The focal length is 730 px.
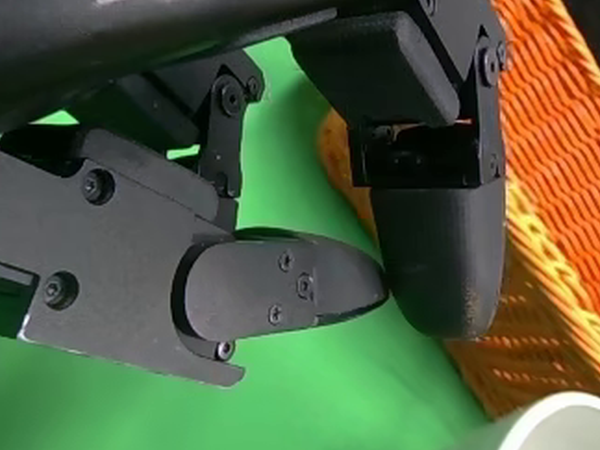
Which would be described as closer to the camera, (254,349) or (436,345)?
(254,349)

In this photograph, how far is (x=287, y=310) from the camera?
0.143 m

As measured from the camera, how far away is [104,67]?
0.245ft

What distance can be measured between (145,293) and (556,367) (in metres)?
0.240

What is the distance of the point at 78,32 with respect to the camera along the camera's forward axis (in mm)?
69

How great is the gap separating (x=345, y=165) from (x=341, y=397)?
0.100 m

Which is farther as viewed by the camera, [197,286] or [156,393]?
[156,393]

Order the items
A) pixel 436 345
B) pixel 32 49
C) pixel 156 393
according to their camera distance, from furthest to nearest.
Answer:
1. pixel 436 345
2. pixel 156 393
3. pixel 32 49

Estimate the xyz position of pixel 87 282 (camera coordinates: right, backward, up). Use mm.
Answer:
(-29, -106, -8)

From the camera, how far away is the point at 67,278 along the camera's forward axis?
0.106 meters

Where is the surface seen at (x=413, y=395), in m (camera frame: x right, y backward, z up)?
(0.052, -0.328, -0.077)

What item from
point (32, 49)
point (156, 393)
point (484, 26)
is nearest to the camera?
point (32, 49)

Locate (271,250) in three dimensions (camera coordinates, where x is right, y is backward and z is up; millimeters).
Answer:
(-5, -139, -5)

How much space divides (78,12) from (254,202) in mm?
226

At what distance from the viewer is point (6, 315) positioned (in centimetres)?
10.2

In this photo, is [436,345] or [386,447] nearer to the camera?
[386,447]

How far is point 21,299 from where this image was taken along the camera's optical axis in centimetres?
10.1

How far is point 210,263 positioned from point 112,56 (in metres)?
0.056

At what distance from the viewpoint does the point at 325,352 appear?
29.5cm

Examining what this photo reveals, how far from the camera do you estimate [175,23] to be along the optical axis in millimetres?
76

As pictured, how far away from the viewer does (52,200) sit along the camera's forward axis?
101 millimetres

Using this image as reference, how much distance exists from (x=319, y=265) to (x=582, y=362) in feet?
0.600
